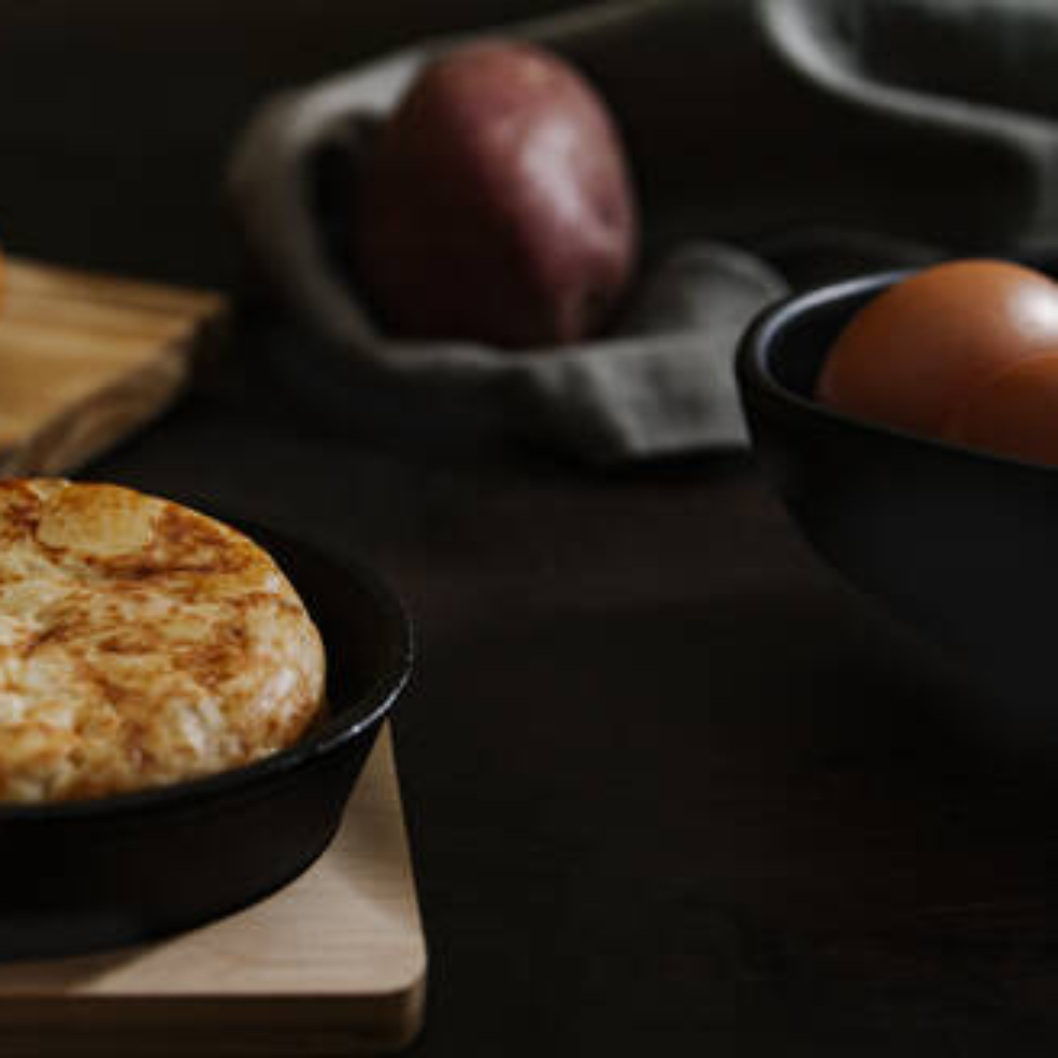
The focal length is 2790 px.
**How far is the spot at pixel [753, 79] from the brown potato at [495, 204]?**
The distance is about 12.7 centimeters.

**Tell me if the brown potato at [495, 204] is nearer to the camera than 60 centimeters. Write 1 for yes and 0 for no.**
0

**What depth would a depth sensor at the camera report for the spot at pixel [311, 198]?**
I'd estimate 91.4 centimeters.

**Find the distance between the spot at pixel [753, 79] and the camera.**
Looks like 93.4 centimeters.

